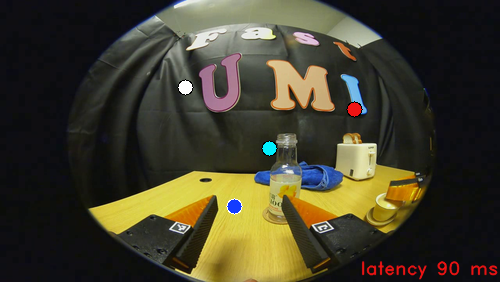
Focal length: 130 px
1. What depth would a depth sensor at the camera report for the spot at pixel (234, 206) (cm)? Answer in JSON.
{"answer_cm": 26.8}
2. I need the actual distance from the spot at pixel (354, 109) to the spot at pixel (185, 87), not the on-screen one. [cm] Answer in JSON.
{"answer_cm": 94.2}
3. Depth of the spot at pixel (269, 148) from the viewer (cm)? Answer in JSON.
{"answer_cm": 56.7}
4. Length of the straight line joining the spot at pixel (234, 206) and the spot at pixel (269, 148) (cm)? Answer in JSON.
{"answer_cm": 35.7}
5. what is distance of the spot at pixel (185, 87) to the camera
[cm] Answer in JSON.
{"answer_cm": 54.8}
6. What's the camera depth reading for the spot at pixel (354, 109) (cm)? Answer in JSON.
{"answer_cm": 48.6}
